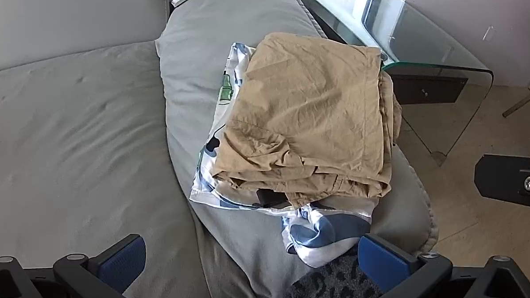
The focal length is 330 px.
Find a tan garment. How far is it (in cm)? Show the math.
Location: (311, 129)
Opposite edges: (232, 109), (396, 137)
Size in pixels = sqrt((396 - 232)^2 + (137 - 109)^2) = 166 px
Real size: about 19.5 cm
Depth = focal length * real size / size in pixels = 330 * 19.5 / 166 = 38.8 cm
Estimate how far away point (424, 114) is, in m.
1.12
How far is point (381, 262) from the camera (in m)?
0.12
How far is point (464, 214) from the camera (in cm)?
98.5
